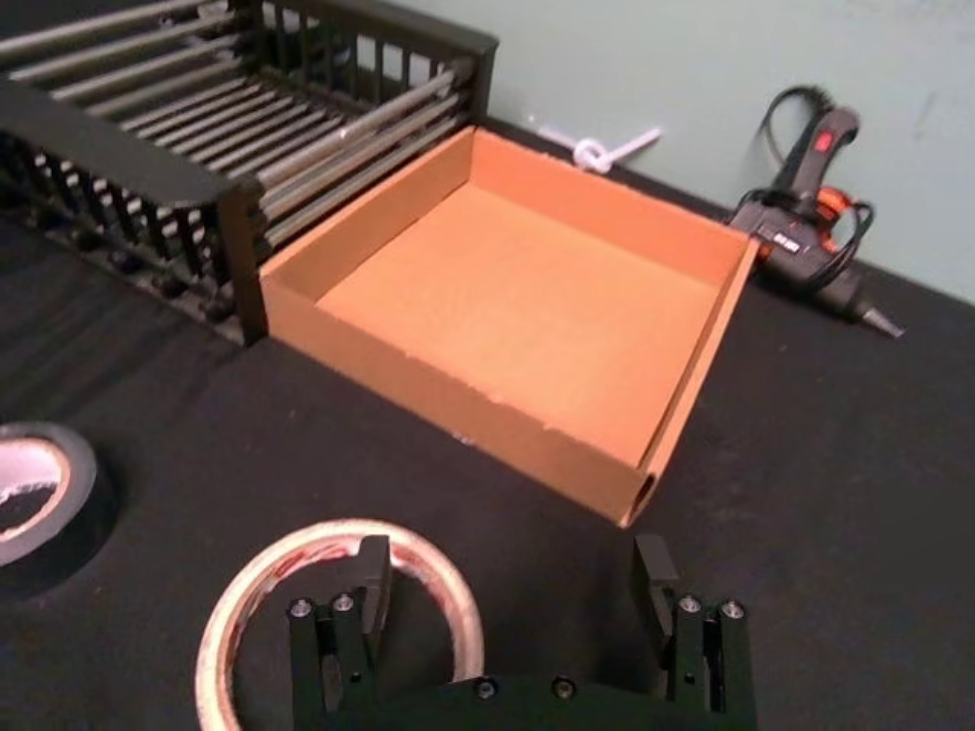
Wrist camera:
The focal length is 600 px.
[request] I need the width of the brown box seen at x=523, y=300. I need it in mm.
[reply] ~201 mm.
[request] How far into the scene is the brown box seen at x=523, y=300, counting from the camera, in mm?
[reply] ~346 mm.
